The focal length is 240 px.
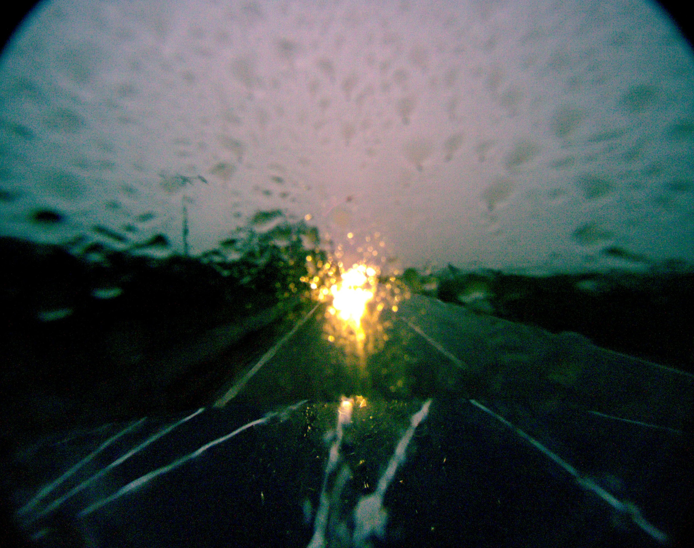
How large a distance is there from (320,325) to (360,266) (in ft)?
19.1

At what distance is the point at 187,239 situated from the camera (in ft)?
95.7

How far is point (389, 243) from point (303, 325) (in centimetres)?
619

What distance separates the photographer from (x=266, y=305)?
51.2 ft

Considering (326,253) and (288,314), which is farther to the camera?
(326,253)

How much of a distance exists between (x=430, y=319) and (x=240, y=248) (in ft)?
87.8

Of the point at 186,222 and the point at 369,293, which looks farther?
the point at 186,222

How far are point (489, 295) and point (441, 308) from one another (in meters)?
19.2

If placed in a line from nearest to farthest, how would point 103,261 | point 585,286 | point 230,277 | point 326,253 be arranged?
point 103,261, point 230,277, point 585,286, point 326,253

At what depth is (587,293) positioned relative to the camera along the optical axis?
28531 mm

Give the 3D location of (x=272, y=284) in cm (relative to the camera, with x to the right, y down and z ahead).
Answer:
(-734, 75, 2359)

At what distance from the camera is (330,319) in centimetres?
912

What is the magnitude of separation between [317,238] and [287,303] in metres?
33.2

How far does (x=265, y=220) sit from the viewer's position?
1198 inches

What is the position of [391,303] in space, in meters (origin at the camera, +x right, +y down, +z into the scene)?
(2.42, 1.51, 13.58)

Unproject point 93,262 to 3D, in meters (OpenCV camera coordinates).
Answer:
(-10.07, -0.54, 9.63)

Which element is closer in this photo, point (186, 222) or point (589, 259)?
point (589, 259)

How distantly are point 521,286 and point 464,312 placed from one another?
43.9 m

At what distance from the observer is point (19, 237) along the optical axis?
547 inches

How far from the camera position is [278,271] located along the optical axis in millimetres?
30174

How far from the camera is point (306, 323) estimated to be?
8.32m

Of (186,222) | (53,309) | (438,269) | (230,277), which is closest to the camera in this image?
(438,269)

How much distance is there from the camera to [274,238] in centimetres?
3163
